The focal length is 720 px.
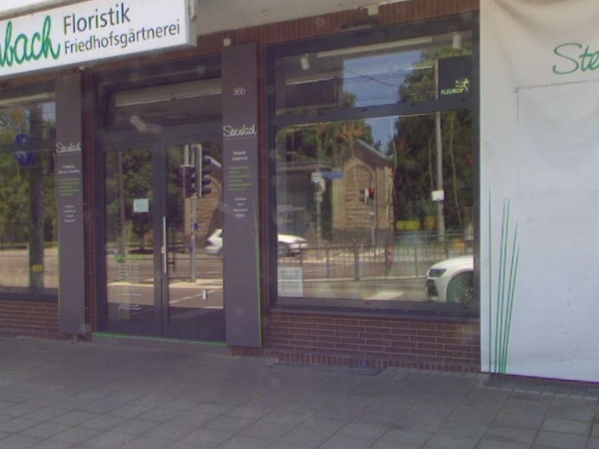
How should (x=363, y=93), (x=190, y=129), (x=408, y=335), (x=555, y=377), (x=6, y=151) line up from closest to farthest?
(x=555, y=377)
(x=408, y=335)
(x=190, y=129)
(x=6, y=151)
(x=363, y=93)

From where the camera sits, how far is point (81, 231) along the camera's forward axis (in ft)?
26.9

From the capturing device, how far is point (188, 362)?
7.25m

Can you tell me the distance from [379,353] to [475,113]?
7.47 ft

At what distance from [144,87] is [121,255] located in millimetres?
1941

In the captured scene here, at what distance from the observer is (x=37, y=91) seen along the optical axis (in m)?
8.77

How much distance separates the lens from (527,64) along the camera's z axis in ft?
20.8

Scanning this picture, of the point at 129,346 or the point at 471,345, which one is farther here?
the point at 129,346

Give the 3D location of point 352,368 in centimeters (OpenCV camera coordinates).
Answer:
(48, 131, 688)

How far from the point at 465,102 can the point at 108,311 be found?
4.59 m

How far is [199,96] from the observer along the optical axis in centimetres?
931

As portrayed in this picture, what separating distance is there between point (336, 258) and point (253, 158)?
136cm

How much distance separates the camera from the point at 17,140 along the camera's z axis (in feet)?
32.1

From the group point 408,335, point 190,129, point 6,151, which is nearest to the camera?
point 408,335

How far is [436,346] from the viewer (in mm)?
6707

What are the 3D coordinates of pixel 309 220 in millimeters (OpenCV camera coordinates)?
(88, -47, 7798)

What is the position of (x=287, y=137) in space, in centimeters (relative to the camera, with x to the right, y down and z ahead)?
(-15, -90, 784)

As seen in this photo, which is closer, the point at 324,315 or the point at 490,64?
the point at 490,64

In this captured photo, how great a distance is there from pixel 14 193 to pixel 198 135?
425 centimetres

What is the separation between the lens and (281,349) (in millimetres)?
7321

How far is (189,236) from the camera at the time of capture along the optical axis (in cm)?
1304

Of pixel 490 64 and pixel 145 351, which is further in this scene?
pixel 145 351

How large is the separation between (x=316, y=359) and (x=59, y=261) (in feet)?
11.0
